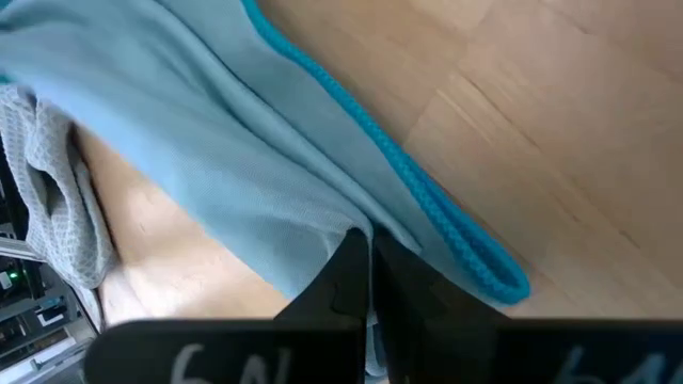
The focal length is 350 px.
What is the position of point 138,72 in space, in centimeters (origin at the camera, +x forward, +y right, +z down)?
(15.4, -9.2, -5.5)

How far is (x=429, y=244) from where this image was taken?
106 millimetres

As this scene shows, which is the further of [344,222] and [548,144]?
[344,222]

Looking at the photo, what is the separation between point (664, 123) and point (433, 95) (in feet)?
0.165

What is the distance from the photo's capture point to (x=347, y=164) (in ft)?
0.385

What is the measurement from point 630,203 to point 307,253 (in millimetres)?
96

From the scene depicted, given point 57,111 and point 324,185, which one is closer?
point 324,185

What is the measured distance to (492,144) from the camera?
0.092 meters

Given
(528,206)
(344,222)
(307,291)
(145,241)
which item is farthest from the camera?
(145,241)

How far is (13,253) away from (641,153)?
30.80 inches

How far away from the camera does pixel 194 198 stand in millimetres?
141

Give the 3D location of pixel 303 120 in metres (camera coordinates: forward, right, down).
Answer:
(0.124, -0.014, -0.026)

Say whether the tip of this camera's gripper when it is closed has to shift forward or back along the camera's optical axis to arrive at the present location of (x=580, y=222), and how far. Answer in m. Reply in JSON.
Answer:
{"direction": "back", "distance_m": 0.024}

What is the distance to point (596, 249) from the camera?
0.085 metres

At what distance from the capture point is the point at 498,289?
95 mm

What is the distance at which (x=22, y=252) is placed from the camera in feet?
1.855

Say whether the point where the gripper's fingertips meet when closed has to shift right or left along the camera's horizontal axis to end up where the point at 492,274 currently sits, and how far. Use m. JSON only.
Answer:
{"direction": "right", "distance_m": 0.031}

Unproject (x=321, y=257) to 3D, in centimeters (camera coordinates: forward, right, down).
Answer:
(12.8, -0.8, 2.4)

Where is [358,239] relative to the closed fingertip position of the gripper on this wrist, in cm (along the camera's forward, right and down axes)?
(-1.3, -0.6, -0.6)

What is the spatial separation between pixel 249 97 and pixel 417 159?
69 millimetres

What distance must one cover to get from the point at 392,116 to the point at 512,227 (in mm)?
47

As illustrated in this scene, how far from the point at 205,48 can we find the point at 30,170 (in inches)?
11.88

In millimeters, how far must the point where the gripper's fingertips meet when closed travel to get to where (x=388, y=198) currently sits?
17

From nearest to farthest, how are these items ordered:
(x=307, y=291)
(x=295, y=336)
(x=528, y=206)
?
1. (x=295, y=336)
2. (x=307, y=291)
3. (x=528, y=206)

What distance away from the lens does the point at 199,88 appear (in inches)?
5.65

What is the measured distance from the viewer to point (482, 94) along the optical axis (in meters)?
0.089

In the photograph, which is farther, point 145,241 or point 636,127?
point 145,241
